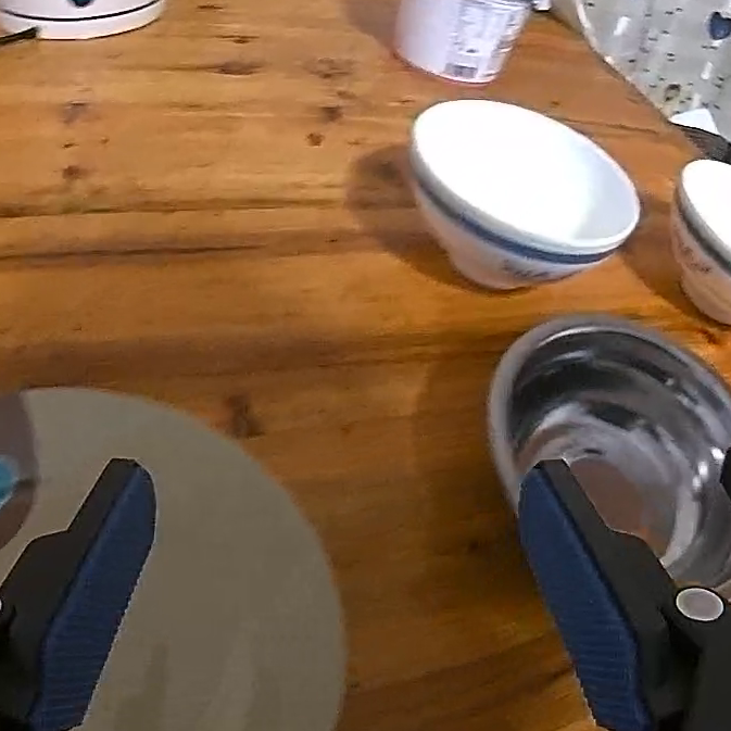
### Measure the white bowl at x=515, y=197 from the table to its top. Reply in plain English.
In this pose, the height of the white bowl at x=515, y=197 is 2.4 in.

